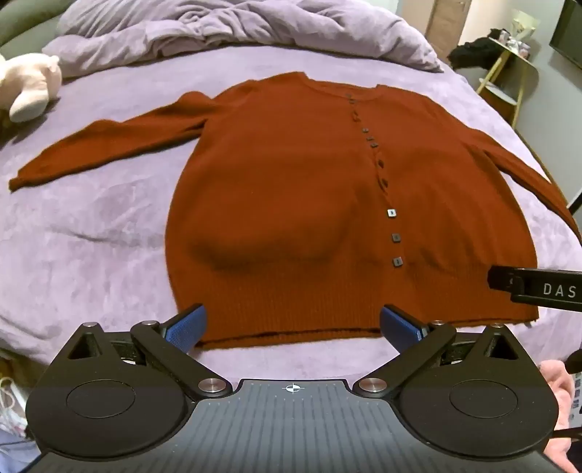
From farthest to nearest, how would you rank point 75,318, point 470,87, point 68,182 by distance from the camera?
point 470,87, point 68,182, point 75,318

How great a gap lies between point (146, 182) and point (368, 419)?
0.343 m

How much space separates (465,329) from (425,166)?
0.738ft

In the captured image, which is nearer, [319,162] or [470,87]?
[319,162]

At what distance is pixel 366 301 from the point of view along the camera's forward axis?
0.244 m

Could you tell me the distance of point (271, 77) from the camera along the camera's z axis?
18.73 inches

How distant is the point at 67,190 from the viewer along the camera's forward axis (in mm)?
288

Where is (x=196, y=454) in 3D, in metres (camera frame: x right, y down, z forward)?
(-0.017, 0.039, 0.036)

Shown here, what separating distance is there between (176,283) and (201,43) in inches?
29.19

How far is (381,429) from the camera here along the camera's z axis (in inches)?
1.68

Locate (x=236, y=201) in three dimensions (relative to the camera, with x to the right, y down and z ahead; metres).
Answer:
(-0.056, -0.041, 0.277)

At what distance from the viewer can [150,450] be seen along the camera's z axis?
0.034 metres

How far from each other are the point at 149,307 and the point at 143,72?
66.5 centimetres

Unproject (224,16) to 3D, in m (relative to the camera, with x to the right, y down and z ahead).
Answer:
(-0.205, -0.690, 0.602)

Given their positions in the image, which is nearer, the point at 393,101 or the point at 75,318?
the point at 75,318

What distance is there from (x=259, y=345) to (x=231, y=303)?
4.4 centimetres

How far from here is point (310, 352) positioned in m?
0.221

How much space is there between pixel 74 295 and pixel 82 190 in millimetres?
156

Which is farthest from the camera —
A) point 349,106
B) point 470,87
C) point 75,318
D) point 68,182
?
point 470,87

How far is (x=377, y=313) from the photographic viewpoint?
0.780 ft

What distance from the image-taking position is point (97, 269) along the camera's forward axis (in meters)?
0.242

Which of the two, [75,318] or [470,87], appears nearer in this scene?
[75,318]

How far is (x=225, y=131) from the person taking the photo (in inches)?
13.68
